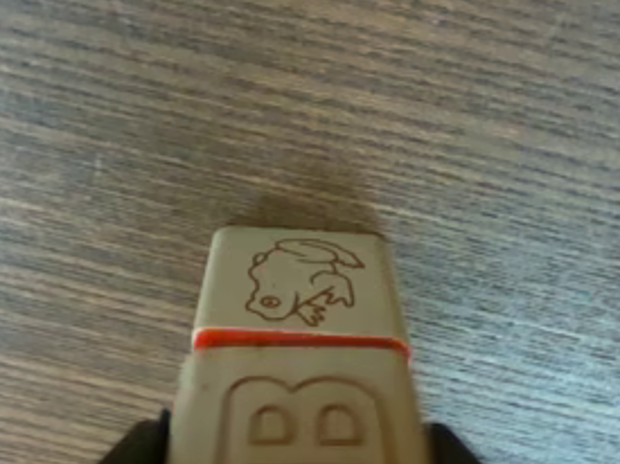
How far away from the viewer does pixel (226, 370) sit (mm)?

Somewhere near 93 millimetres.

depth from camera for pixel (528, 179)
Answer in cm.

Looks like 12.3 centimetres.

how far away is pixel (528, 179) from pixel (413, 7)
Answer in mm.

Approximately 35 millimetres.

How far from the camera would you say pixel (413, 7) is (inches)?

Somewhere near 4.3 inches.

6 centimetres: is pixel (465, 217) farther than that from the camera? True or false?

true

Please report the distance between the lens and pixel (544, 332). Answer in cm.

Close to 13.7 centimetres.

